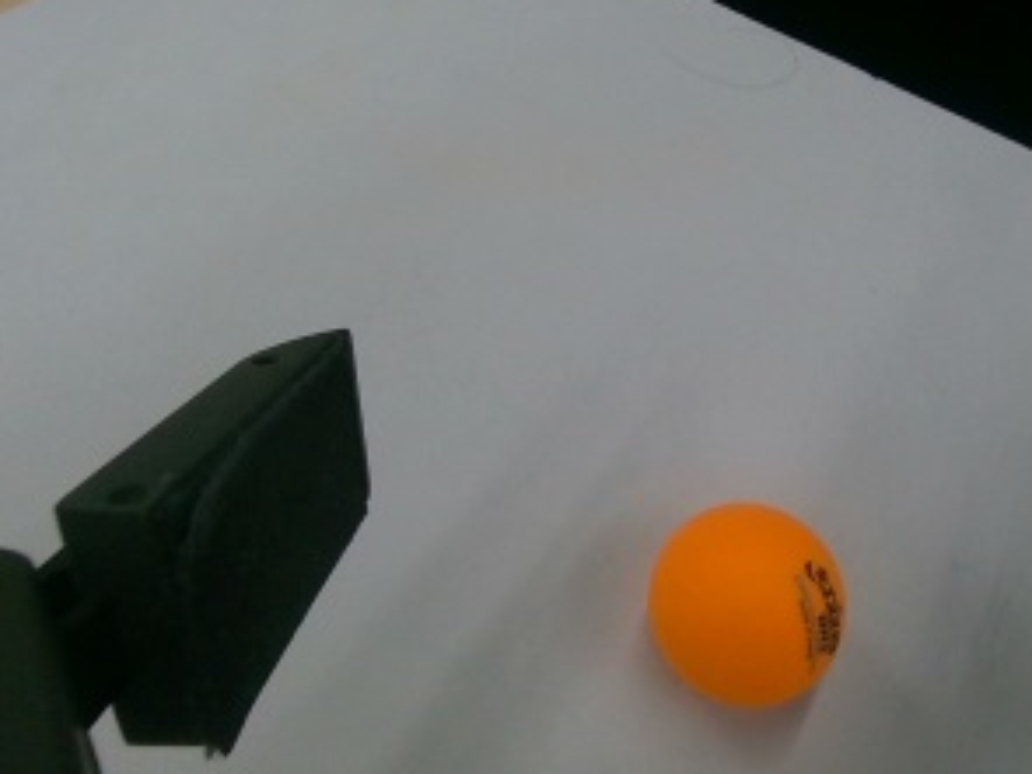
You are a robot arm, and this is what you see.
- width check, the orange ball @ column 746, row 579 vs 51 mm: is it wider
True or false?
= false
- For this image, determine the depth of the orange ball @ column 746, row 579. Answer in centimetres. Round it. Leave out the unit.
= 14
